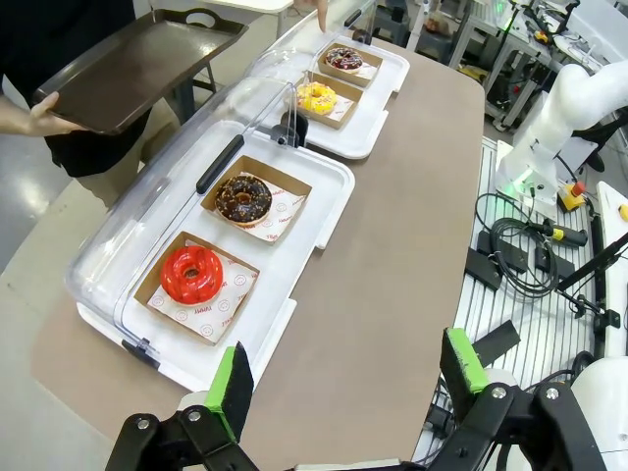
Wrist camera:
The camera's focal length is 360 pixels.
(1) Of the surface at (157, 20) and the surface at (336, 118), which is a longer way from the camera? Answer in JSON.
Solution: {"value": "surface at (336, 118)"}
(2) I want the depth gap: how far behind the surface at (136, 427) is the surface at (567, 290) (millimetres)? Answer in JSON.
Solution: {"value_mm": 686}
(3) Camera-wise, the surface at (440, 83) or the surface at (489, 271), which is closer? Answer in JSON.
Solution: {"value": "surface at (489, 271)"}
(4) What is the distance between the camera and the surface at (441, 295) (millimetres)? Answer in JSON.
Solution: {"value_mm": 571}
